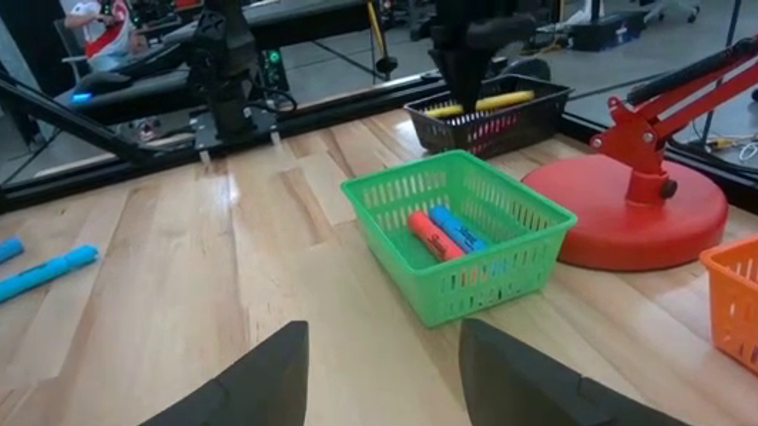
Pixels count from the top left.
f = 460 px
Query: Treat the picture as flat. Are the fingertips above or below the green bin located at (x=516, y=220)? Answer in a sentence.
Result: The fingertips appear below the green bin located at (x=516, y=220) in the picture.
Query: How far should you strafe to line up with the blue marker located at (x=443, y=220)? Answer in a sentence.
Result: To line the gripper up with the blue marker located at (x=443, y=220), it needs to move 7.2 centimeters to the right.
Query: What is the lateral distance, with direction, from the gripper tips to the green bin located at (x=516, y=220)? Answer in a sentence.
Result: Taken left-right from the claw, the green bin located at (x=516, y=220) is located 11.5 centimeters to the right.
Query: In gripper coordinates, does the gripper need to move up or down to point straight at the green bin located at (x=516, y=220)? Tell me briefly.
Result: The gripper should go down.
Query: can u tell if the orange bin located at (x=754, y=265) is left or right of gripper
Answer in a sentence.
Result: The side of the gripper that the orange bin located at (x=754, y=265) is on is the right.
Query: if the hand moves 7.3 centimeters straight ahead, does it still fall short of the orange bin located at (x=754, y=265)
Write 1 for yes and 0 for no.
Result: 1
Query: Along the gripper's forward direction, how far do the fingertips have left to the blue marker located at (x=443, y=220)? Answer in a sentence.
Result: The fingertips would draw even with the blue marker located at (x=443, y=220) after a forward move of 27.4 centimeters.
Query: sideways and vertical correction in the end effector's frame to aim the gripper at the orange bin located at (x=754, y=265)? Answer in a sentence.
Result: The gripper should go 21.0 centimeters to the right and 3.3 centimeters down.
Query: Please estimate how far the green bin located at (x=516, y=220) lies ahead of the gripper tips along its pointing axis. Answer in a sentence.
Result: In the pointing direction, the distance still to close between the jaws and the green bin located at (x=516, y=220) is 22.9 centimeters.
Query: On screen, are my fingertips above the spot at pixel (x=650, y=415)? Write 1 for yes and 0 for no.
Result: 1.
